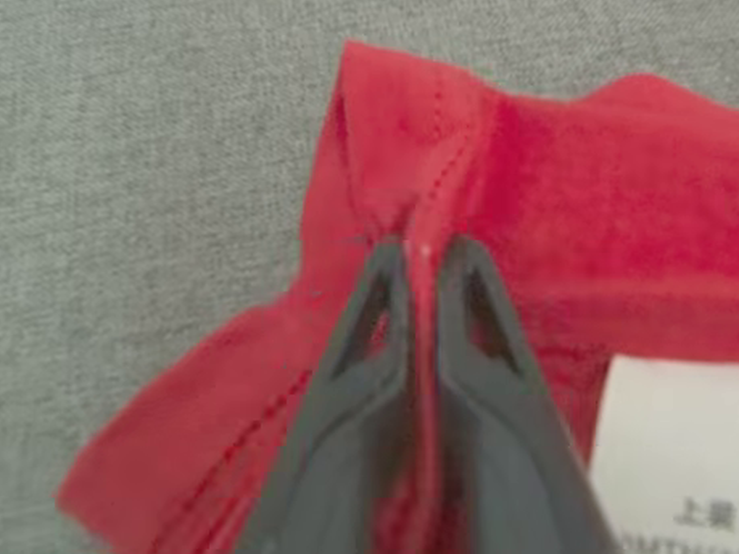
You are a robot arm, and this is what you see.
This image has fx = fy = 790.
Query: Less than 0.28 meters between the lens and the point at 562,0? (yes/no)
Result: Yes.
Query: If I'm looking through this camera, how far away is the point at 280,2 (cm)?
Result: Somewhere near 13 centimeters.
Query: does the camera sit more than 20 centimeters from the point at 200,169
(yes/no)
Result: No.
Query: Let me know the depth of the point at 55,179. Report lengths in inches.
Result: The camera is 5 inches from the point at 55,179.
